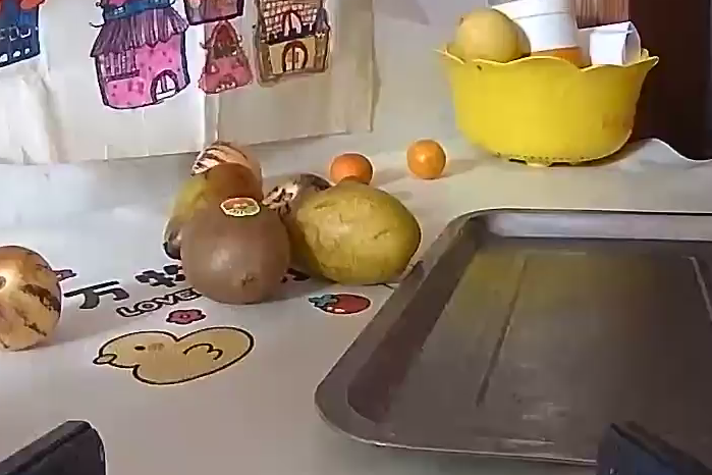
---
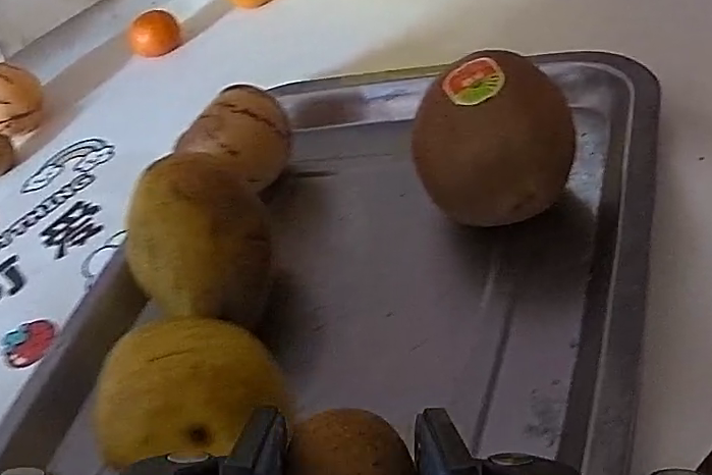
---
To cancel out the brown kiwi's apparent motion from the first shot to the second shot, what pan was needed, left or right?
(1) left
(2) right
2
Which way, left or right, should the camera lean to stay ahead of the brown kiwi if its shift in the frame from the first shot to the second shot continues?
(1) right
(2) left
1
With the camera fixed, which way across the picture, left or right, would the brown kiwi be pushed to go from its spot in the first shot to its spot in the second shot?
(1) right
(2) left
1
